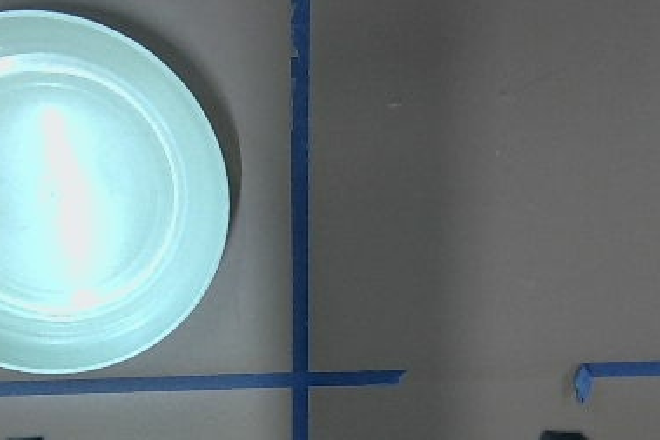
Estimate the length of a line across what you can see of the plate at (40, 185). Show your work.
True size ≈ 19.6 cm
Opposite edges: (41, 11), (41, 371)
Apparent size = 371 - 11 = 360 px
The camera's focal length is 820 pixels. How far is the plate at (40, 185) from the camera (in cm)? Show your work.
Distance from the camera = focal length × true size / apparent size = 820 × 19.6 / 360 = 44.6 cm
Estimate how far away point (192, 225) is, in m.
0.443
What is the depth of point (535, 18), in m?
0.421
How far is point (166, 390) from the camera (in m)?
0.493
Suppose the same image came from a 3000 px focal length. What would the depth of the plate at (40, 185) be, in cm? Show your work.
Distance from the camera = focal length × true size / apparent size = 3000 × 19.6 / 360 = 163.3 cm
